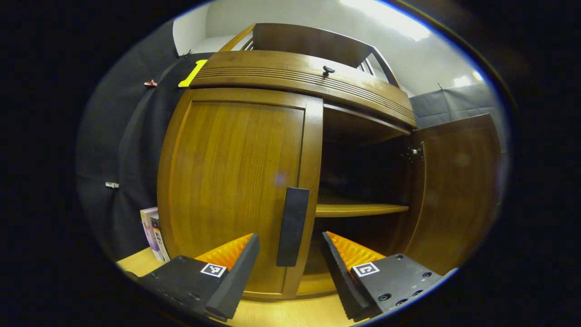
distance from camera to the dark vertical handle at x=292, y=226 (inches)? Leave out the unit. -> 7.4
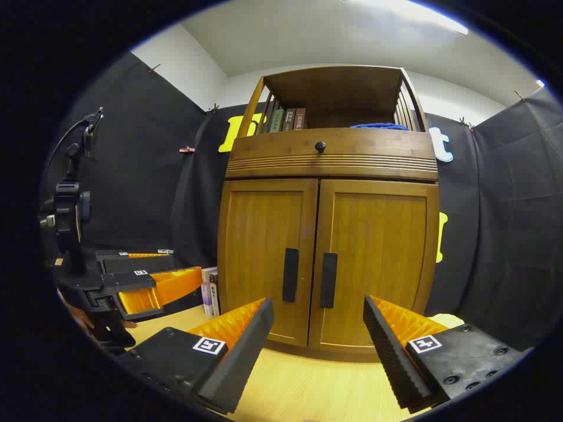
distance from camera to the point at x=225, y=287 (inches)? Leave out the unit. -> 19.3
